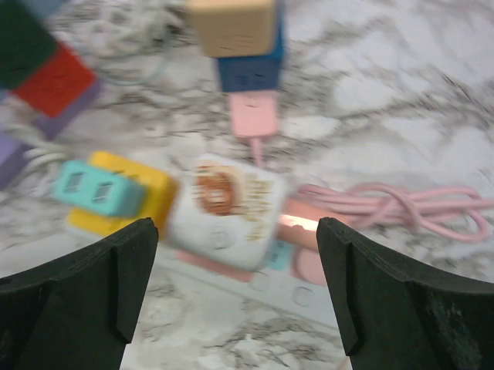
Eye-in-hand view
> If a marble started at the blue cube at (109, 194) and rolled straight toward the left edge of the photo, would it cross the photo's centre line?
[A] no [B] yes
[A] no
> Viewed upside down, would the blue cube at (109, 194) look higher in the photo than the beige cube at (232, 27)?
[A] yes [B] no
[A] yes
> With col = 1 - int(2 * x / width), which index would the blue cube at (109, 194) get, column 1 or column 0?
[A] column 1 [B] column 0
[A] column 1
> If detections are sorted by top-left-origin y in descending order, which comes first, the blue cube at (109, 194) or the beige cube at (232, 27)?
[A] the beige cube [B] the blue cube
[B] the blue cube
